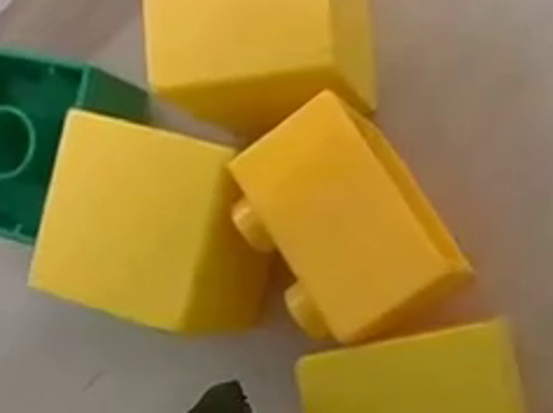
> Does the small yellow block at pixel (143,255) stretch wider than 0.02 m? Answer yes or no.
Yes
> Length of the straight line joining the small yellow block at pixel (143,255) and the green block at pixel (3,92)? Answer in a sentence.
In the real scene, the small yellow block at pixel (143,255) and the green block at pixel (3,92) are separated by 0.047 m, point to point.
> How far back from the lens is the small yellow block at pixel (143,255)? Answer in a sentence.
The depth of the small yellow block at pixel (143,255) is 0.116 m.
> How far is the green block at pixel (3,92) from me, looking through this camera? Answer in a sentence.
The z-distance from the camera to the green block at pixel (3,92) is 0.134 m.
